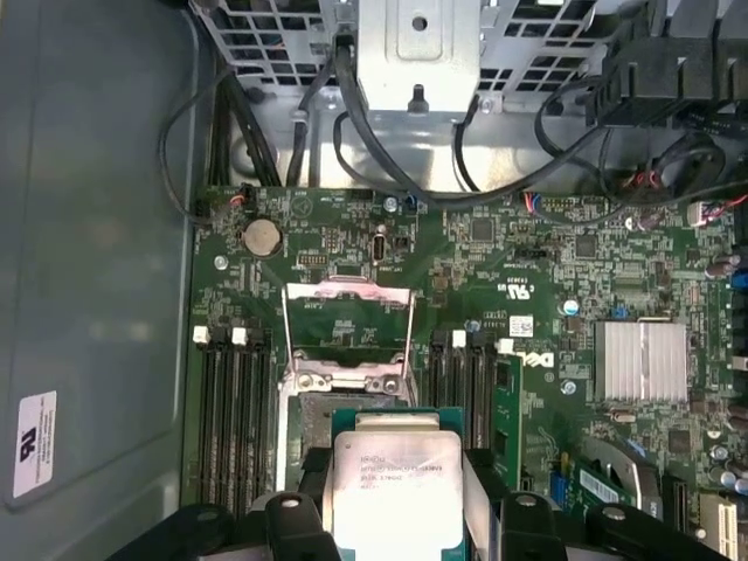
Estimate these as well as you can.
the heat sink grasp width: 4.8 centimetres
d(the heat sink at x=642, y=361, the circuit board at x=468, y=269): 10.4 centimetres
